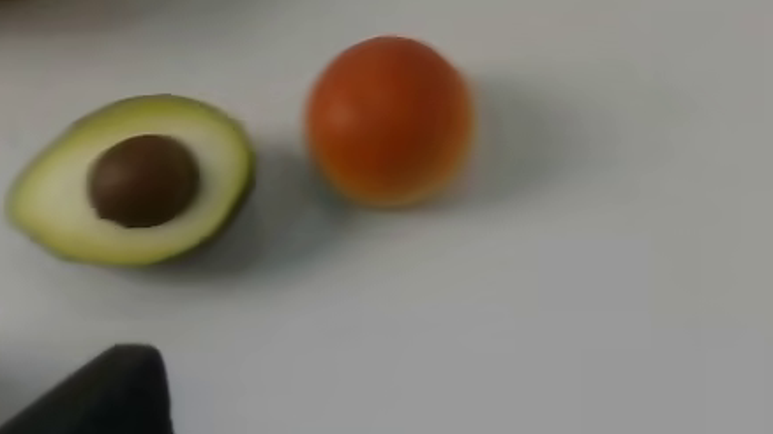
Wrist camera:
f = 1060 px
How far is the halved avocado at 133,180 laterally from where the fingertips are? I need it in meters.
0.147 to the left
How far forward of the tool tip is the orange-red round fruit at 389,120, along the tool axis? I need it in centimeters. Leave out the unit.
25.9
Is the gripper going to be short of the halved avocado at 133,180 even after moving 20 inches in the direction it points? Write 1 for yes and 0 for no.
0
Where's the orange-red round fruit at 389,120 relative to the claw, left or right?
left
